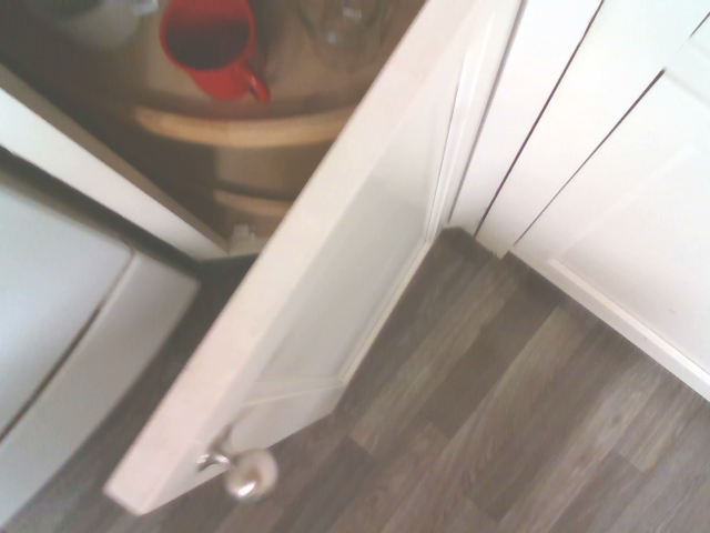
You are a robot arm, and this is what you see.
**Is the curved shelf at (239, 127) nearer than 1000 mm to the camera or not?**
Yes

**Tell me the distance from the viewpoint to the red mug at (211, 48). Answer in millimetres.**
686 mm

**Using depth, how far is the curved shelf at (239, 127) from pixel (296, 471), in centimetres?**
60.7 cm

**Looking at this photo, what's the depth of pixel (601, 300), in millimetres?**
922 mm

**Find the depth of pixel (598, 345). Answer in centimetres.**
105.1 cm

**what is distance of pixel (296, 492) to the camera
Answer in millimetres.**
1048 mm

